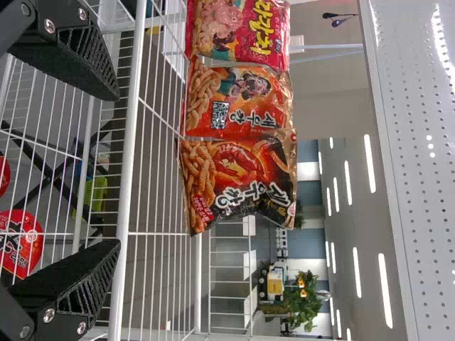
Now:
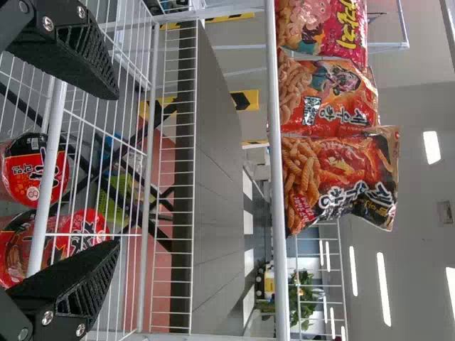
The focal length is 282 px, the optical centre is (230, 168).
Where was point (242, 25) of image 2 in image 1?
hidden
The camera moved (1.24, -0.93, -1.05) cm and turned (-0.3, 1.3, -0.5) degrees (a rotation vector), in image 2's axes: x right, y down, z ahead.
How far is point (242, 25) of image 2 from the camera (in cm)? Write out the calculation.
In image 1: hidden, so can't triangulate
Depth by eye ≈ 183.3 cm
